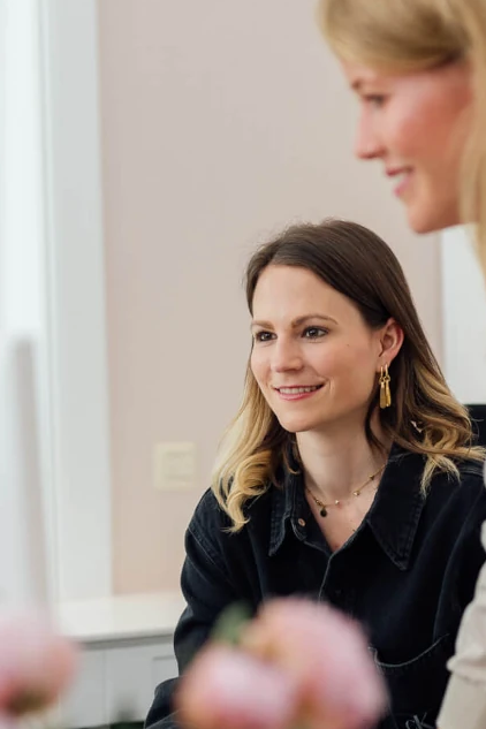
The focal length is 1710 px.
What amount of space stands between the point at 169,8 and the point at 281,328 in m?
1.31

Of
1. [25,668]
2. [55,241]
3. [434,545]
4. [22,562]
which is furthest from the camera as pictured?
[55,241]

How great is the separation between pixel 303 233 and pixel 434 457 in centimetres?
36

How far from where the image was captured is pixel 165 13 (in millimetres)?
3242

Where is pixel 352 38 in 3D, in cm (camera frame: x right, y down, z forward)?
(8, -23, 121)

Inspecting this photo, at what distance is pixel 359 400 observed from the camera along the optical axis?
81.8 inches

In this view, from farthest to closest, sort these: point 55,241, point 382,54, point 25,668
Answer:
point 55,241 > point 382,54 > point 25,668

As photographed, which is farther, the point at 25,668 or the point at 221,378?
the point at 221,378

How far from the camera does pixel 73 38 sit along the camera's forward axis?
123 inches

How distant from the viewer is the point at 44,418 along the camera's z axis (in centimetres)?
318

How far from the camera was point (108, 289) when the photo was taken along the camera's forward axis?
10.4 ft

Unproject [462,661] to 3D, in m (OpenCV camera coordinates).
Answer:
(0.18, 0.24, 1.35)

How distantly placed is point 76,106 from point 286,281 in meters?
1.12

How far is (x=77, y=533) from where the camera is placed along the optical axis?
10.3 feet

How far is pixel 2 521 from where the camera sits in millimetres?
951

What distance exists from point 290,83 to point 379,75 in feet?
7.15

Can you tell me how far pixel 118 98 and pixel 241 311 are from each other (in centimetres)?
45

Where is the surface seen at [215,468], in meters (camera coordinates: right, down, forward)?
(-0.03, 0.12, 2.06)

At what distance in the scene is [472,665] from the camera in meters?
1.34

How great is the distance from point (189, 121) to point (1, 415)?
2.35 meters

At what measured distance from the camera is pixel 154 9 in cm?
323

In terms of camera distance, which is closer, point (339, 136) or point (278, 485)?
point (278, 485)

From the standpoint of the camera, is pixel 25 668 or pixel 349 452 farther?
pixel 349 452
